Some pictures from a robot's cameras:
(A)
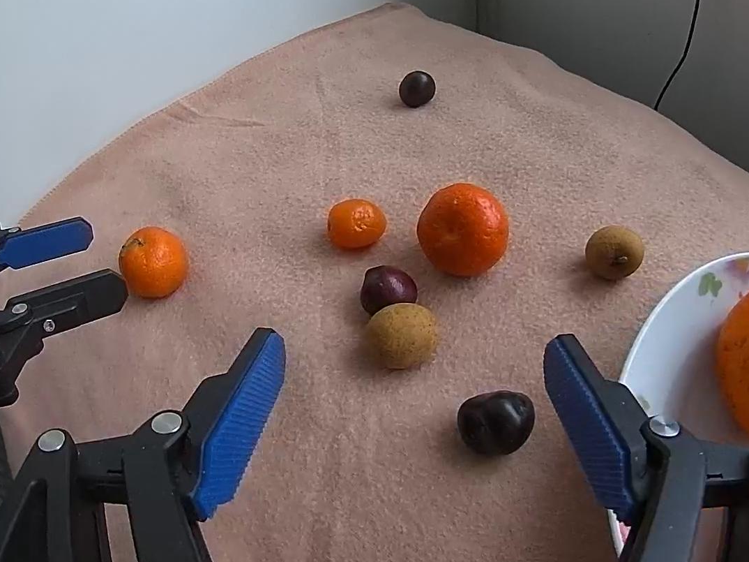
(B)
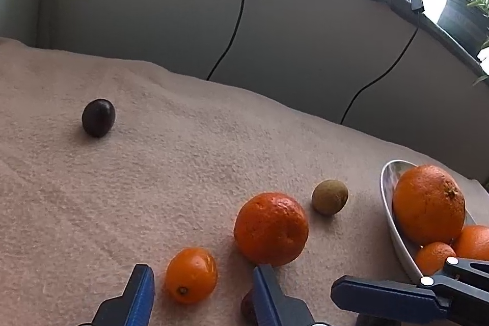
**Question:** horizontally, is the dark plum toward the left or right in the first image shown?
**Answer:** right

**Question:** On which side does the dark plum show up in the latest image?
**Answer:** left

